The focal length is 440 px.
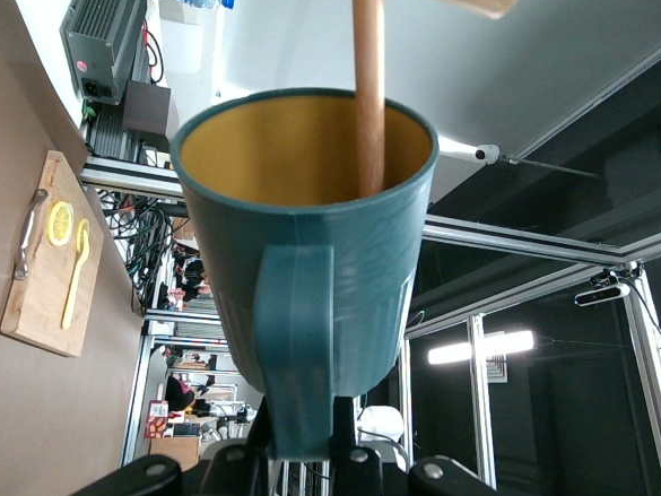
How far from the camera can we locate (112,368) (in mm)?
1174

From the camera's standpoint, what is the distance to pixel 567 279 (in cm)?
108.4

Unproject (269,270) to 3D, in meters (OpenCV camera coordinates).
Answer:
(-0.014, 0.005, 0.100)

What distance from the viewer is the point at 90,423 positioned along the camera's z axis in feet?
3.28

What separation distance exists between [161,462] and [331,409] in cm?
4.6

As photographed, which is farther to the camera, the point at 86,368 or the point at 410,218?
the point at 86,368

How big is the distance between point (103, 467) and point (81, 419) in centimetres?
43.0

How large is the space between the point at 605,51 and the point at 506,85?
54.8 cm

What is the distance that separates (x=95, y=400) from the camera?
3.357ft

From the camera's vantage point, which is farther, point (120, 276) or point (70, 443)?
point (120, 276)

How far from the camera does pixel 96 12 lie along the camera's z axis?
0.61m

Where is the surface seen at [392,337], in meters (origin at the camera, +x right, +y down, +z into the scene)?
(0.020, 0.028, 0.138)

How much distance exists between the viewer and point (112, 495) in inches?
3.88

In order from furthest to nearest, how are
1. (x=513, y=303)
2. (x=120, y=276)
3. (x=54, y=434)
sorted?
(x=513, y=303)
(x=120, y=276)
(x=54, y=434)

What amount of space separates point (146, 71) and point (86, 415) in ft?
2.44

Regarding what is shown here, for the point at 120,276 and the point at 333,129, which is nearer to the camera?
the point at 333,129

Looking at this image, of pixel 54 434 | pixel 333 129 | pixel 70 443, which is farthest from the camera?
pixel 70 443

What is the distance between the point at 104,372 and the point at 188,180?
1157mm

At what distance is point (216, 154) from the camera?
0.490 feet

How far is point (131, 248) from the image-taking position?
1277 mm

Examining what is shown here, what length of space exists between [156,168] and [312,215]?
707 mm

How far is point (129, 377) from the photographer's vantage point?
58.75 inches

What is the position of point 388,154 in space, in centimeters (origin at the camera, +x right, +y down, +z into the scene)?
(2.0, -3.3, 15.6)
